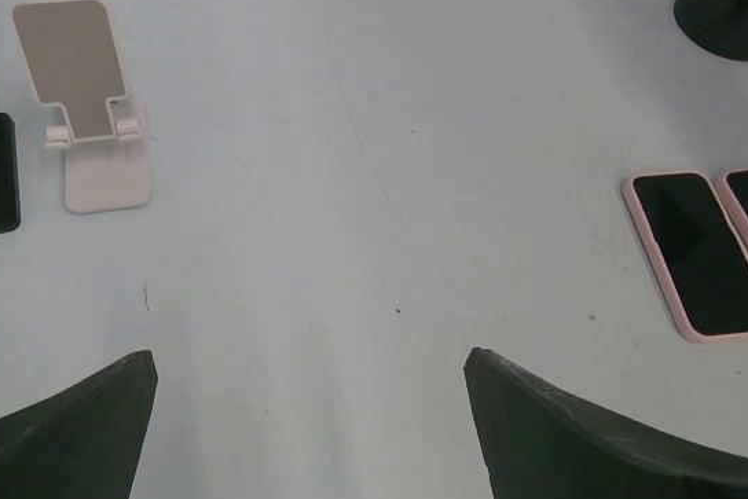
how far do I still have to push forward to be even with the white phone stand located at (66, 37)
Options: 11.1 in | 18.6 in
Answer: 11.1 in
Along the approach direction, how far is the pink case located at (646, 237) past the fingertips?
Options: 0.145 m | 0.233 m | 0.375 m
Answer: 0.233 m
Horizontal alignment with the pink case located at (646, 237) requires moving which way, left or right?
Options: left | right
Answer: right
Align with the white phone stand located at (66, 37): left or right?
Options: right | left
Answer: left
